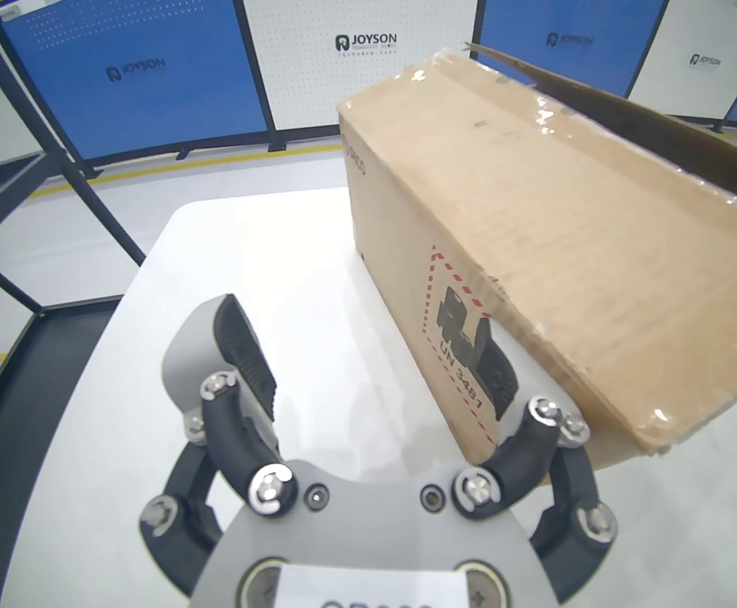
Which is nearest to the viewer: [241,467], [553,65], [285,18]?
[241,467]

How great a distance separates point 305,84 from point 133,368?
7.451 feet

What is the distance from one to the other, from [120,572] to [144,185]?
2.422m

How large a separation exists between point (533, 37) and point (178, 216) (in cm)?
272.4

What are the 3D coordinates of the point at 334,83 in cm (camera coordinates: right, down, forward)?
(-29.9, -157.5, 189.5)

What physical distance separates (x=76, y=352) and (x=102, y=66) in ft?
6.936

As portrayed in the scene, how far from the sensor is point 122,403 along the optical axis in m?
0.251

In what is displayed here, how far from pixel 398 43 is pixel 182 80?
145.5 centimetres

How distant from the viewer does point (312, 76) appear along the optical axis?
1.834 meters

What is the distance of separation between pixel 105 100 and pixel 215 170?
2.586 ft

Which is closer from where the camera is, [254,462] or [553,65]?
[254,462]

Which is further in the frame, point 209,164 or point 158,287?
point 209,164

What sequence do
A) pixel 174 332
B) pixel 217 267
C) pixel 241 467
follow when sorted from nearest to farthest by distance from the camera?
pixel 241 467 → pixel 174 332 → pixel 217 267

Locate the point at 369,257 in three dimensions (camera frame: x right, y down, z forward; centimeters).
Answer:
(-0.7, -5.2, 30.2)

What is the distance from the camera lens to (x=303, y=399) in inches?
9.84

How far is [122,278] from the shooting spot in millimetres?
1262

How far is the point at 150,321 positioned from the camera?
30.9cm

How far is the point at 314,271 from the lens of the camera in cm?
35.2

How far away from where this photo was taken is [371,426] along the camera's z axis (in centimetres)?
23.5

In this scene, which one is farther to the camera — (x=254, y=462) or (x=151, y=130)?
(x=151, y=130)

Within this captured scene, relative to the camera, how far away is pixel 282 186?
70.20 inches

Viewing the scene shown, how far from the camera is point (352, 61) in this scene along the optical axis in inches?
71.67

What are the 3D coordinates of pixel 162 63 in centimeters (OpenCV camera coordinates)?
(-134.9, -151.9, 158.0)
